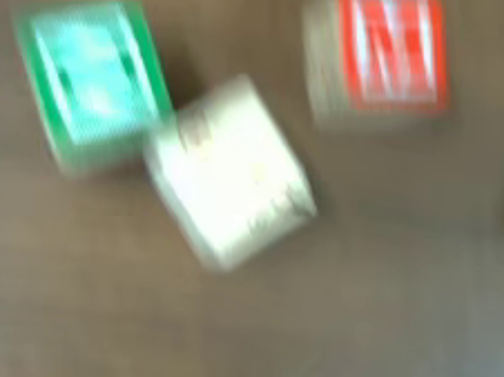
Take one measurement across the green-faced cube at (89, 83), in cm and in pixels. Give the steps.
True size ≈ 3.0 cm
Opposite edges: (38, 99), (158, 63)
Apparent size = √((158 - 38)² + (99 - 63)²) = 125 px
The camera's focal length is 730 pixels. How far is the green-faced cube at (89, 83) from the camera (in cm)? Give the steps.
Depth = focal length × true size / apparent size = 730 × 3.0 / 125 = 17.5 cm
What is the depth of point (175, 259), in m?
0.20
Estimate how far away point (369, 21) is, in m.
0.20
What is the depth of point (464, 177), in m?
0.23
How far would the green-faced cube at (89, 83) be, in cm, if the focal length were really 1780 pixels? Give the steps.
Depth = focal length × true size / apparent size = 1780 × 3.0 / 125 = 42.7 cm
